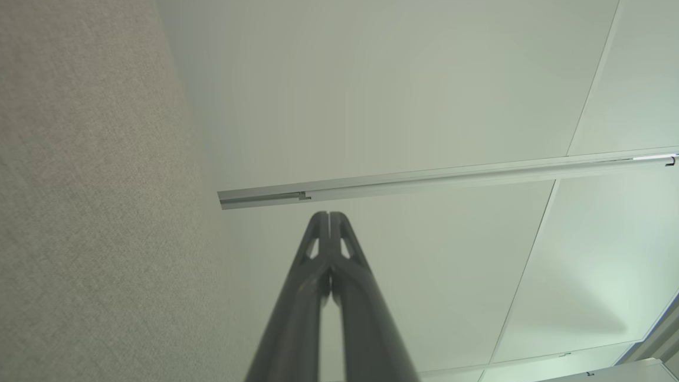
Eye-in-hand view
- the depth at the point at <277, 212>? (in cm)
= 86.2
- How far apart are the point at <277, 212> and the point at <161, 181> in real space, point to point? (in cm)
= 58.4
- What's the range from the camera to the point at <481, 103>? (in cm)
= 78.4
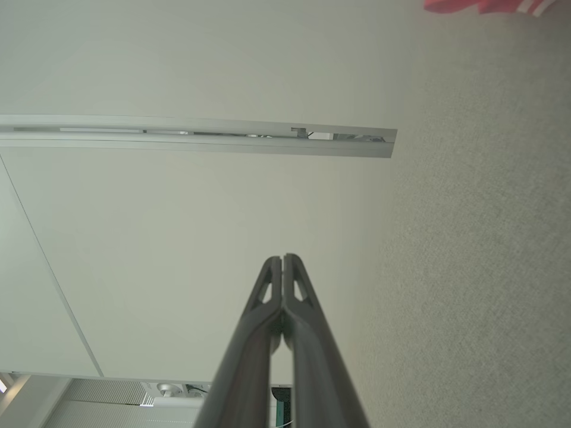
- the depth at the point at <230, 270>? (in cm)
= 93.3
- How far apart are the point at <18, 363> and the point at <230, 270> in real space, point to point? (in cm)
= 112.0
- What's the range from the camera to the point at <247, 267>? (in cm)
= 92.6
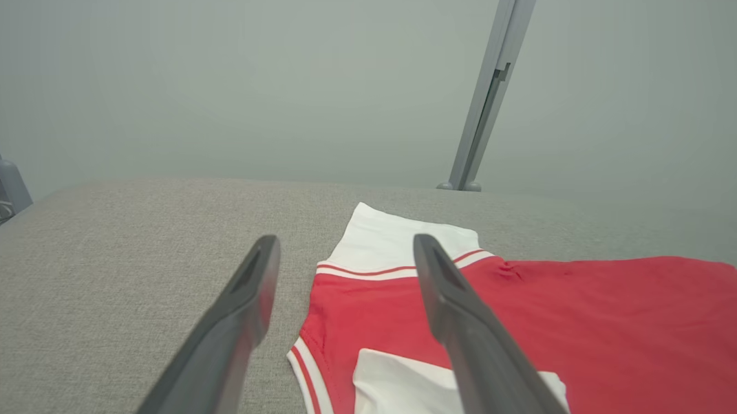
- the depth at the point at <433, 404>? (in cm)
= 20.3
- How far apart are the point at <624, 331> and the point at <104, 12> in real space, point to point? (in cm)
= 87.9
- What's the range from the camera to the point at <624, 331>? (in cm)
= 27.3
